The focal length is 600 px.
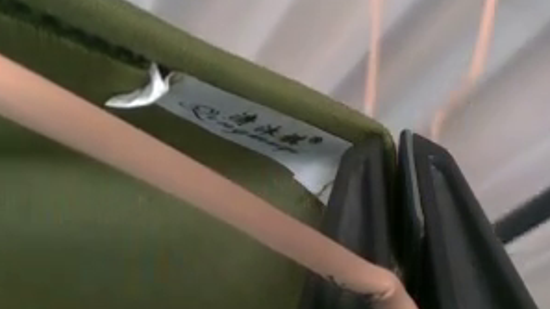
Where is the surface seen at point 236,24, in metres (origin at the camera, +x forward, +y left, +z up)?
(1.372, 0.082, 0.289)

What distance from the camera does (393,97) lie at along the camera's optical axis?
124.5 cm

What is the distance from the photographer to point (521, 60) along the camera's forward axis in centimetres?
107.5

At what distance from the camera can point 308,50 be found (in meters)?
1.31

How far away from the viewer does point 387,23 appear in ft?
3.76

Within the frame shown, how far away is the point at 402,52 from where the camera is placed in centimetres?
118.1

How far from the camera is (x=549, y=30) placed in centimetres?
101.2

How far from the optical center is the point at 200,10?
1.39m

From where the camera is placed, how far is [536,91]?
110.4cm

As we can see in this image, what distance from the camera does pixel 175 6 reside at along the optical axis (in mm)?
1371
